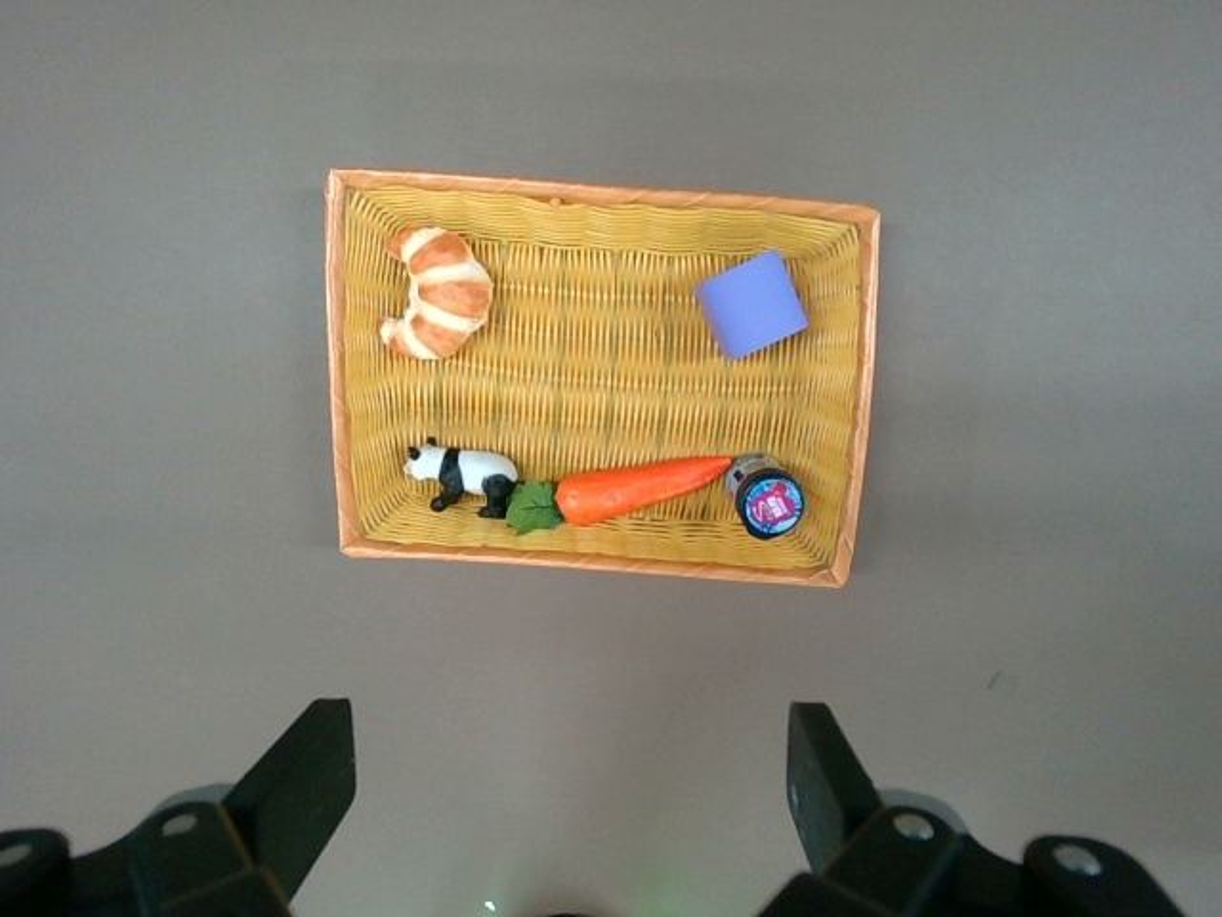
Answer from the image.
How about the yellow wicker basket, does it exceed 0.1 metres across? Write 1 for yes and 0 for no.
1

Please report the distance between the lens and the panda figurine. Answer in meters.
0.588 metres

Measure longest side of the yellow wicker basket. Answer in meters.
0.398 metres

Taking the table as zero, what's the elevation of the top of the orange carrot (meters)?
0.036 metres

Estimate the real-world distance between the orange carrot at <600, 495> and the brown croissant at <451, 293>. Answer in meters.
0.192 metres

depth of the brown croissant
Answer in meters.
0.547 metres

